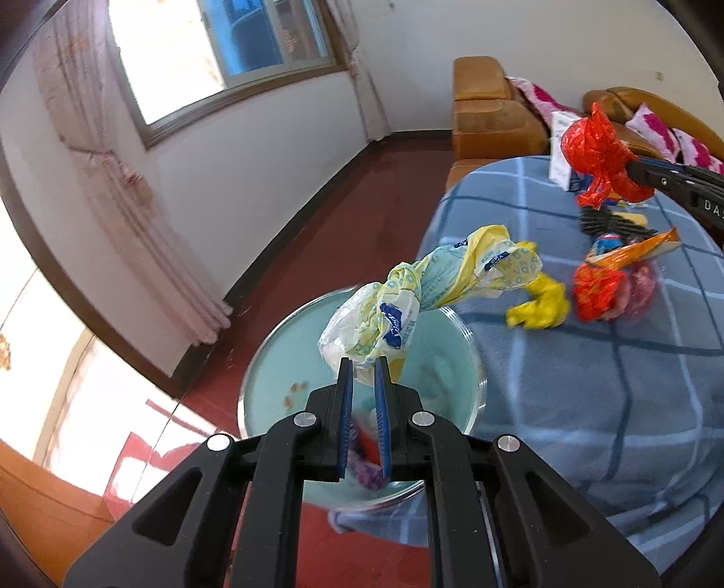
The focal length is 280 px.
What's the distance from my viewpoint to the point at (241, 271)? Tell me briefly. 50.1 in or so.
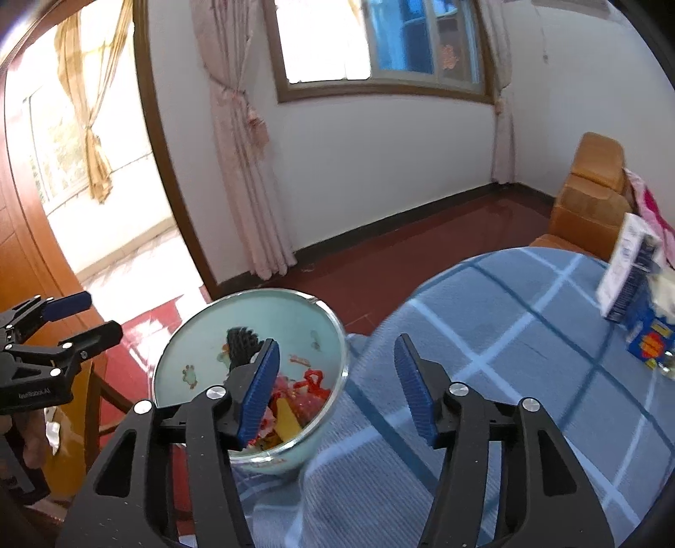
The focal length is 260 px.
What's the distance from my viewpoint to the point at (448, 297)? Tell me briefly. 10.2 in or so.
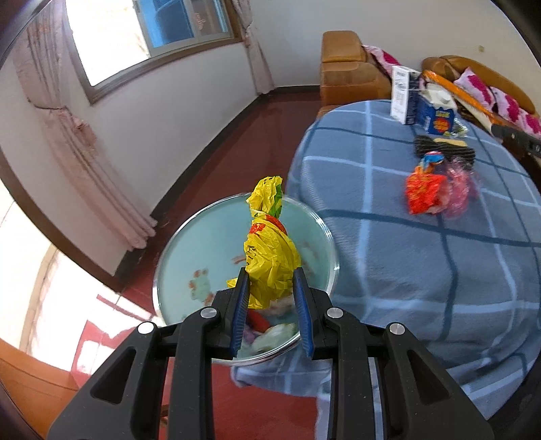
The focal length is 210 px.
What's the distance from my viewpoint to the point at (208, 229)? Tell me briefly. 12.0 in or so.
